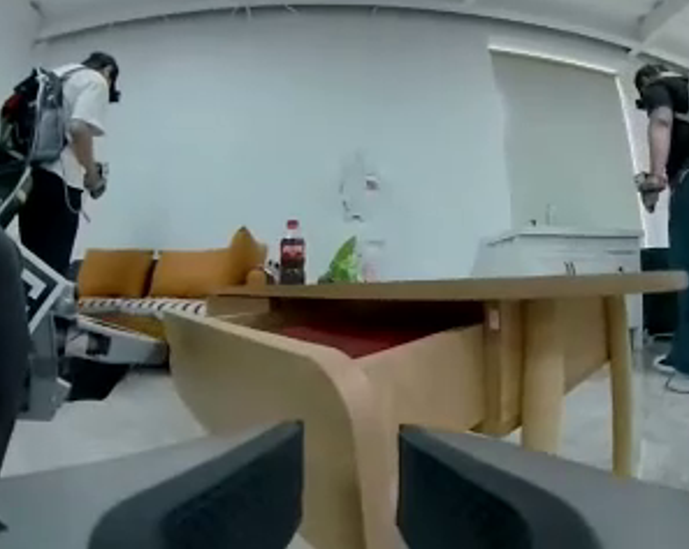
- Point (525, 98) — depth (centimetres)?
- 263.4 cm.
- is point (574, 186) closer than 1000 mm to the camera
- No.
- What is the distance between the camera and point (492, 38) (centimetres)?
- 258.2 cm.
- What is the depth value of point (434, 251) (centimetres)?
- 239.5 cm.
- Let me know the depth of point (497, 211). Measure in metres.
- 2.438 m.
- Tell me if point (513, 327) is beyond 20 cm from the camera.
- Yes.
